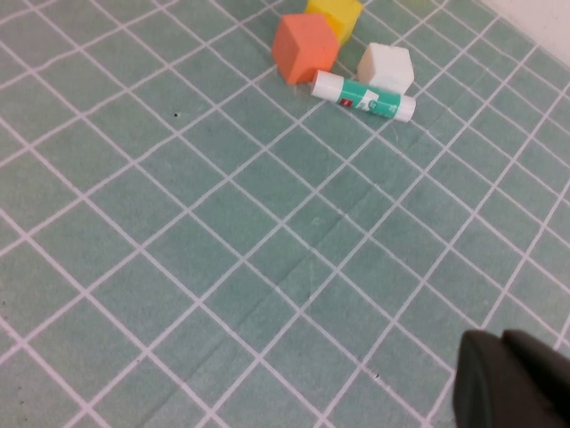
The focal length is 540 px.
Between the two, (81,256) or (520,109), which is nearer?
(81,256)

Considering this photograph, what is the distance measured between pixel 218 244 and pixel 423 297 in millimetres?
147

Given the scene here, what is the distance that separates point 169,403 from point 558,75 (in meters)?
0.48

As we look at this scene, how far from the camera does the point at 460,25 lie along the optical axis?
0.53 meters

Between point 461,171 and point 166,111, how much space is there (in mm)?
241

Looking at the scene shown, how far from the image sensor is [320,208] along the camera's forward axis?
0.39 meters

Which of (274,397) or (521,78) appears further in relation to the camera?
(521,78)

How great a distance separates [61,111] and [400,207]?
252mm

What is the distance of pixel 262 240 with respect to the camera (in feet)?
1.19

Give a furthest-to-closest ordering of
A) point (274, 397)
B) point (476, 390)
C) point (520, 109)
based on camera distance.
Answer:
1. point (520, 109)
2. point (274, 397)
3. point (476, 390)

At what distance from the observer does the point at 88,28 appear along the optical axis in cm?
41.1

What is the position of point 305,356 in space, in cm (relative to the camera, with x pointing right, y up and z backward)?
(1.7, -8.3, -33.2)

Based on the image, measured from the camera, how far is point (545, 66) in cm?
54.1

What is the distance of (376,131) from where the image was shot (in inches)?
17.31

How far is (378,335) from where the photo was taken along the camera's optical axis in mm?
353

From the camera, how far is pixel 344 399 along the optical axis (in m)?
0.33

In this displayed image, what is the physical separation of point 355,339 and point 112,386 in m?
0.15

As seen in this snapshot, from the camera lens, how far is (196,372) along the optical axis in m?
0.31

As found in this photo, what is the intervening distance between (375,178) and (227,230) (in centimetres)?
12.9

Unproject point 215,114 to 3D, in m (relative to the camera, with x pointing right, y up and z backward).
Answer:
(-0.046, 0.080, -0.403)

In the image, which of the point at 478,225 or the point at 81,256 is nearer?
the point at 81,256

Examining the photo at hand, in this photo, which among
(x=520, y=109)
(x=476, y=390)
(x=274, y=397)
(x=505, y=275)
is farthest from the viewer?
(x=520, y=109)

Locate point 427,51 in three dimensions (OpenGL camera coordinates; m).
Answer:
(0.138, 0.158, -0.502)
